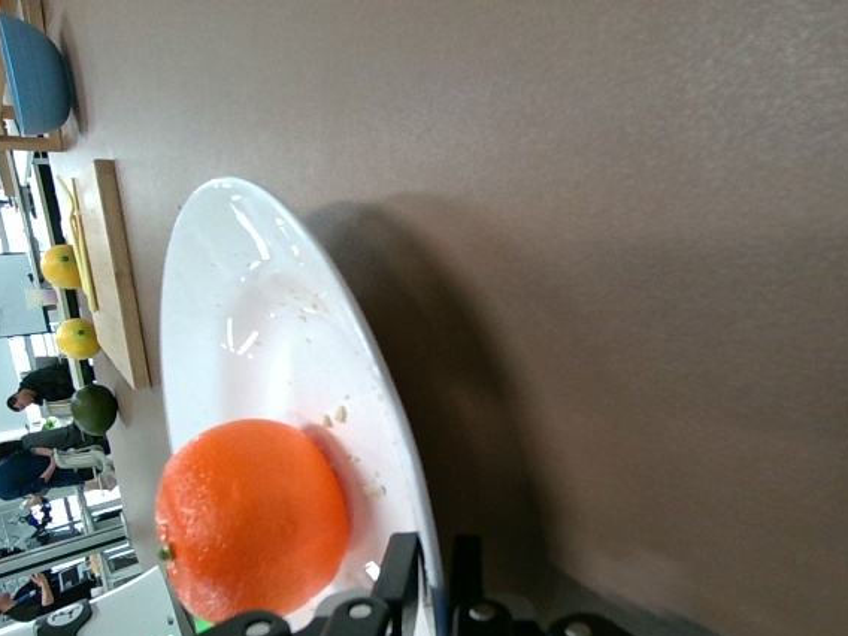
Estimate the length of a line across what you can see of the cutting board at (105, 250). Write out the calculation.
True span ~ 23.1 cm
Edge pixels: (91, 164), (126, 379)
Apparent span = sqrt((126 - 91)**2 + (379 - 164)**2) = 218 px
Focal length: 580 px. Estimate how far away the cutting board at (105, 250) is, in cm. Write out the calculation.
Depth = focal length * true span / apparent span = 580 * 23.1 / 218 = 61.5 cm
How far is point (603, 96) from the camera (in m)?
0.112
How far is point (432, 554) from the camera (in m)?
0.130
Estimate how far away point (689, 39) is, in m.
0.097
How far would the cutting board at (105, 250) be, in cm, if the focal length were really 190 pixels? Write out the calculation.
Depth = focal length * true span / apparent span = 190 * 23.1 / 218 = 20.1 cm
